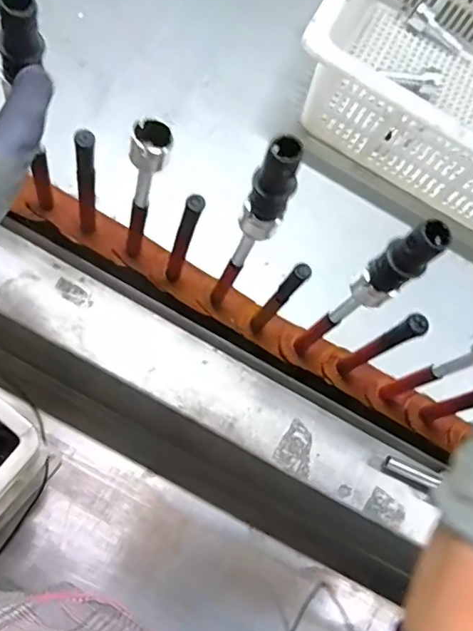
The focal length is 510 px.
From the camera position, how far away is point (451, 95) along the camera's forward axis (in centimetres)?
80.5

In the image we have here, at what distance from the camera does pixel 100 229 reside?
0.570 metres

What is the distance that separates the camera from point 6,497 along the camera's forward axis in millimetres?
502

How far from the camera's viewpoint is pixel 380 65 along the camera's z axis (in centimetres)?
79.5

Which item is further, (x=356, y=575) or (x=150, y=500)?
(x=356, y=575)

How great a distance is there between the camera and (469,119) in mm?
809

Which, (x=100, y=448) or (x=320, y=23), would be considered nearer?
(x=320, y=23)

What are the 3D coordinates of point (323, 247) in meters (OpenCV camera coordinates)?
(0.110, -0.086, 0.677)

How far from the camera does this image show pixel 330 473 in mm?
551

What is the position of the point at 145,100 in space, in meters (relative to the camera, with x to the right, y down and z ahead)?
(-0.116, -0.269, 0.663)

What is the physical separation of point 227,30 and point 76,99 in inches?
9.91

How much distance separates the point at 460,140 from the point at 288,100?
239 mm

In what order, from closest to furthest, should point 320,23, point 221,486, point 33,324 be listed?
point 33,324 → point 320,23 → point 221,486

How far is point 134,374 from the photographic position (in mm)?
538

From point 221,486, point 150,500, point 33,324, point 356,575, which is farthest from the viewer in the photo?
point 221,486

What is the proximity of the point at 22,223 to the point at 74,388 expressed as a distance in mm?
351

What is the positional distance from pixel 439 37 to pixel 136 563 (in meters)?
0.880

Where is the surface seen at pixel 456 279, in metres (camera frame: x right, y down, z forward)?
(0.297, -0.046, 0.720)

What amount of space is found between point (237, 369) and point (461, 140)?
34.9 cm

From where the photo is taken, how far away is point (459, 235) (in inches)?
29.53

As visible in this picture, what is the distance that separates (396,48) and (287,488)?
69.8 cm

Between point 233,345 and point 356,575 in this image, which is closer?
point 233,345

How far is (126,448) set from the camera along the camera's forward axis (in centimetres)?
85.1
